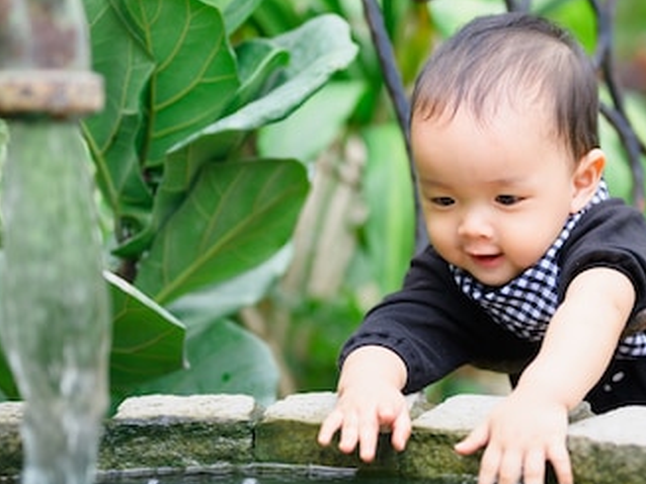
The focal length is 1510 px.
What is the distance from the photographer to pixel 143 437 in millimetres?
1720

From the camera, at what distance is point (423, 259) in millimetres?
2035

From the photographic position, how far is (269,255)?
2393 mm

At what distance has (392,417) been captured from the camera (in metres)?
1.66

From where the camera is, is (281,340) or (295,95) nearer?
(295,95)

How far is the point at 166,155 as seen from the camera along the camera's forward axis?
227 cm

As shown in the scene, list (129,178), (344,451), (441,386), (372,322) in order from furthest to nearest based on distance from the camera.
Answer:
(441,386) → (129,178) → (372,322) → (344,451)

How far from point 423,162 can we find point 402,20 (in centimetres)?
197

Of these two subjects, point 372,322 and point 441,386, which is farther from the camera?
point 441,386

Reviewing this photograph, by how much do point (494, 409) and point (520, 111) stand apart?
1.34 ft

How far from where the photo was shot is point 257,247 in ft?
7.80

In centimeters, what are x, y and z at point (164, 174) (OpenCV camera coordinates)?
(-24, -10, 231)

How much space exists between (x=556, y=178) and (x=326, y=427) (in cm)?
45

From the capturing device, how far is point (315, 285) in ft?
13.4

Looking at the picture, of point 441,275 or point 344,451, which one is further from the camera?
point 441,275

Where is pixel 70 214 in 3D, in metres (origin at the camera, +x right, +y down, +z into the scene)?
(-0.22, -0.02, 1.35)

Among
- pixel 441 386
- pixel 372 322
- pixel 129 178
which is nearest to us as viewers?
pixel 372 322

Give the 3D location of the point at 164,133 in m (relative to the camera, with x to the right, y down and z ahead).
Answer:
(-0.25, -0.17, 2.38)

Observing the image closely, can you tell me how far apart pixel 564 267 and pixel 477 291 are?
160 millimetres

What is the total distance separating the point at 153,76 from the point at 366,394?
0.82m

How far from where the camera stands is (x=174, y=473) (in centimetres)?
171

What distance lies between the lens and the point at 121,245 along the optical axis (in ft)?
7.81

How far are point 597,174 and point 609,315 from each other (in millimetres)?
272
